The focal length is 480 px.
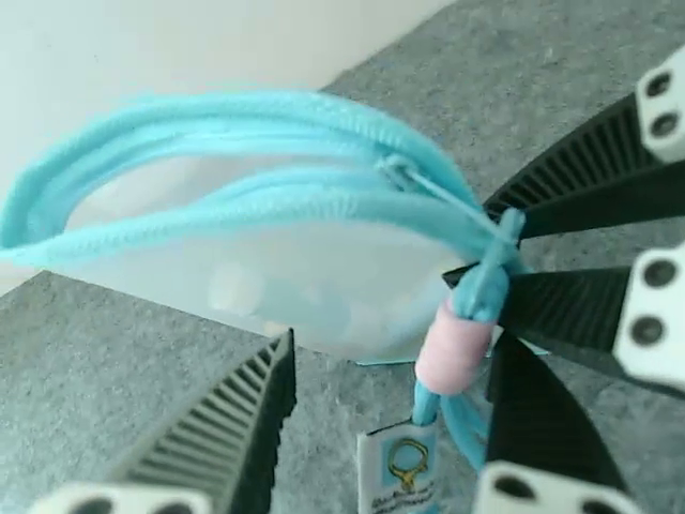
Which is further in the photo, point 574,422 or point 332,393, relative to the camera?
point 332,393

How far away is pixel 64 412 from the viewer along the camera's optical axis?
34.1 centimetres

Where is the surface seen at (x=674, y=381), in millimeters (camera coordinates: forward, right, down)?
(76, 52, 19)

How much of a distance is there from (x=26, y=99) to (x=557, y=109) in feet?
1.247

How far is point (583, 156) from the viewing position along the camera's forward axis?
0.121 metres

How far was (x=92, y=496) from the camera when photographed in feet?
0.235

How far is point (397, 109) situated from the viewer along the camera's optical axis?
36.8 cm

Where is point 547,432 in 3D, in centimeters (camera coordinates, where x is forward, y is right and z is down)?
(8.5, 3.6, 3.0)

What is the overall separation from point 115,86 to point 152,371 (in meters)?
0.225

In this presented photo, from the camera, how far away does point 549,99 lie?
1.061ft

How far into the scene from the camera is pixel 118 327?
0.367m

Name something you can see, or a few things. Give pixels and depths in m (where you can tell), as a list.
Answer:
- pink bead (455, 347): 0.119 m
- small paper tag (401, 471)
- pouch (279, 278)

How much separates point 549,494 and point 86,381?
0.357m

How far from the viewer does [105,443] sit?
317 mm

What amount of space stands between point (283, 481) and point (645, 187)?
0.226m

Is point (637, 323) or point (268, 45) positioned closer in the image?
point (637, 323)

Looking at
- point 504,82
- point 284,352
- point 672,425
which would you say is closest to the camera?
point 284,352

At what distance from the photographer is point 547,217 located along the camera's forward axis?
0.128m
